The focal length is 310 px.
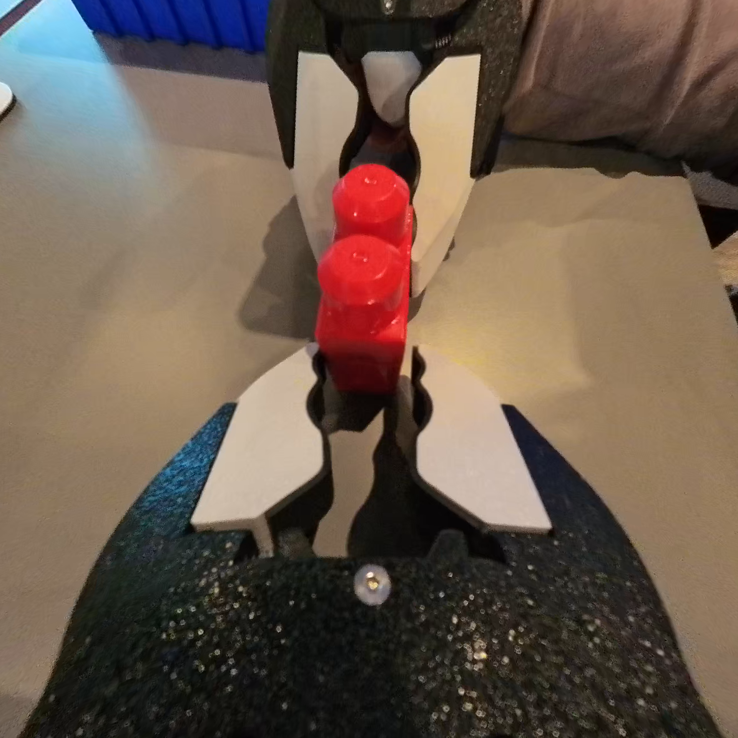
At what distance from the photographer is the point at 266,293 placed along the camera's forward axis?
0.179 meters

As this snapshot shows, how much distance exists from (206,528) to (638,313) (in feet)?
0.740

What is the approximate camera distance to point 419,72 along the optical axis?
0.443 ft

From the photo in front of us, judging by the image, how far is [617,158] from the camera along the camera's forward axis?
224 mm

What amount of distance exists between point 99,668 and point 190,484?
30 millimetres

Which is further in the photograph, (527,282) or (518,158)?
(518,158)

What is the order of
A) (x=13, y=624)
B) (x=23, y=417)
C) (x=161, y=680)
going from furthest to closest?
1. (x=23, y=417)
2. (x=13, y=624)
3. (x=161, y=680)

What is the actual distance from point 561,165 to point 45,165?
0.366 meters

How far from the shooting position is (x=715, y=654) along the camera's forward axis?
117 mm

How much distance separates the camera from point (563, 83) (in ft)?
0.623

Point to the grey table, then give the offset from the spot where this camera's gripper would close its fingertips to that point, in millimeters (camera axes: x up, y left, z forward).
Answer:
[120, 279], offset (44, 147, 38)

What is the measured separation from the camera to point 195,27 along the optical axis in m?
0.269

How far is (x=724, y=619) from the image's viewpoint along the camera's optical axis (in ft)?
0.397

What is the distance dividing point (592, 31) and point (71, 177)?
1.108ft

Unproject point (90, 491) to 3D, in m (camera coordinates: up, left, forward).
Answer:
(-0.055, 0.125, 0.139)

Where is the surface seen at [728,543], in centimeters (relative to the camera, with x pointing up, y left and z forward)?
(-7.4, -15.2, 13.1)

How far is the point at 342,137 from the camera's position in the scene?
13.1cm

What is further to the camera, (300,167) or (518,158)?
(518,158)

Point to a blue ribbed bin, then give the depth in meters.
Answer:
(180, 20), 0.266 meters
